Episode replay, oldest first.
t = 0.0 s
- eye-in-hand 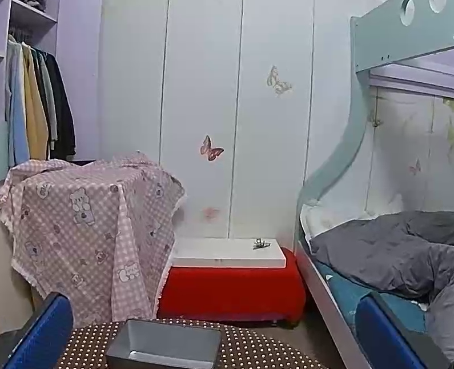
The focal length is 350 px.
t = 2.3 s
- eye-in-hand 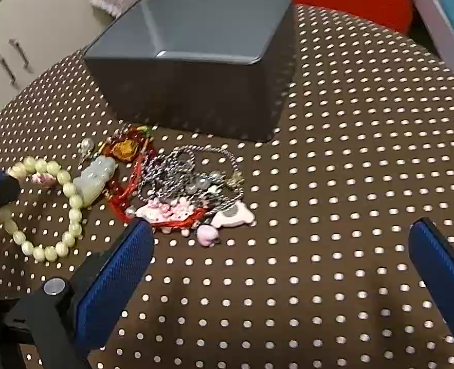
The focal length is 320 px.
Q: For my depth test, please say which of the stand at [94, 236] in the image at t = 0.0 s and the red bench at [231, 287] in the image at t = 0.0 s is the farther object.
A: the red bench
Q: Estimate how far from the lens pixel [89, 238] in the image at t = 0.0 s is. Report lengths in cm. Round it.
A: approximately 116cm
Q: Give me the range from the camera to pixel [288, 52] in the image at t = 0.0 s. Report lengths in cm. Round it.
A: approximately 177cm
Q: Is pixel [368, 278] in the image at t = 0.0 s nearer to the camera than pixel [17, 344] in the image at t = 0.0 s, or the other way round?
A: pixel [17, 344] in the image at t = 0.0 s
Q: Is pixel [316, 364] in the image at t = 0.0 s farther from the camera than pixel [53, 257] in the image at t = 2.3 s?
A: yes
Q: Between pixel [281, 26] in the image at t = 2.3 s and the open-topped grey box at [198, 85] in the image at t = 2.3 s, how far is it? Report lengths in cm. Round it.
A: approximately 7cm
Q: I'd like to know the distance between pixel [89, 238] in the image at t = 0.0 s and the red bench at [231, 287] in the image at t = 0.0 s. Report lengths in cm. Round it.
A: approximately 75cm
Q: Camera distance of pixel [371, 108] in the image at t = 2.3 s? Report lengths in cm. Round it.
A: approximately 22cm
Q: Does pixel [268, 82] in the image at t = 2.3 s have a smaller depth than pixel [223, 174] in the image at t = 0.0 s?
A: yes
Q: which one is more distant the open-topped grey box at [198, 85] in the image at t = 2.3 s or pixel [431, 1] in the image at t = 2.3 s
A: pixel [431, 1] in the image at t = 2.3 s
